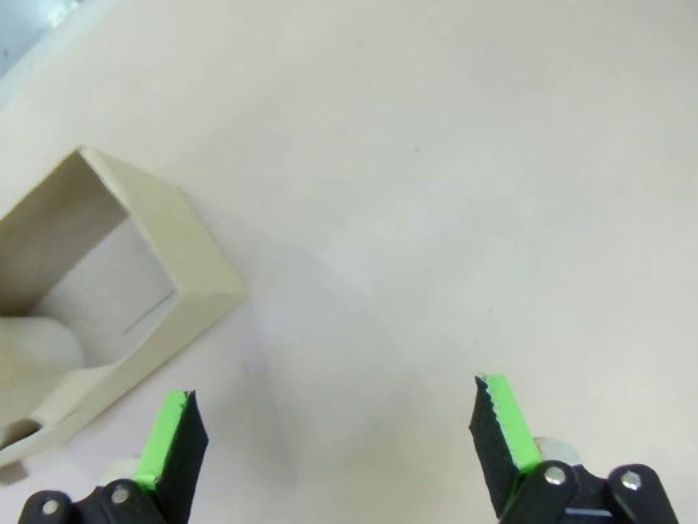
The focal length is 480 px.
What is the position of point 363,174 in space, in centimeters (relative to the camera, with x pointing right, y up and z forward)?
(0.8, 4.7, 25.5)

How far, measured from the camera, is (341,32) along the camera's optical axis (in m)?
0.262

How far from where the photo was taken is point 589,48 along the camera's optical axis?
247 millimetres

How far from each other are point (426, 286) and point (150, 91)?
0.204 metres

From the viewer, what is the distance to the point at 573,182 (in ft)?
0.798

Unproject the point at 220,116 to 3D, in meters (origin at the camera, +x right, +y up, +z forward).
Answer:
(-0.075, 0.085, 0.266)

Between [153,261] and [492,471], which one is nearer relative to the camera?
[492,471]

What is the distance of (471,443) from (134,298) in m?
0.206

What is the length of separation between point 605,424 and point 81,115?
37.4cm

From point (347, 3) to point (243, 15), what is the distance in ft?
0.213

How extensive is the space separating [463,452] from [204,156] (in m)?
0.219

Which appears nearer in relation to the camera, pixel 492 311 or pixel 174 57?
pixel 492 311

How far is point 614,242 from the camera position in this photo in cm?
23.9

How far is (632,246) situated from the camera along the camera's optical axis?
0.237 metres

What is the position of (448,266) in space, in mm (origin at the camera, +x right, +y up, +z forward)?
(52, -2, 248)

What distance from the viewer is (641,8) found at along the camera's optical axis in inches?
9.63

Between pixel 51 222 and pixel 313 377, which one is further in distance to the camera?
pixel 313 377

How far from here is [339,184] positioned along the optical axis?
25.6 centimetres

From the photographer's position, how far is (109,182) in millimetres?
177

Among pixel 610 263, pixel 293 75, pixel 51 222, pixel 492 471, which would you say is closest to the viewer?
pixel 492 471

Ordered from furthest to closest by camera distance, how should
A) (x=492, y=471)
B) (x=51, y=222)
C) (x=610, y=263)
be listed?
(x=610, y=263), (x=51, y=222), (x=492, y=471)

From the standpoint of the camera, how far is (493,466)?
0.112m

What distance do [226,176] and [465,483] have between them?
21.6 centimetres
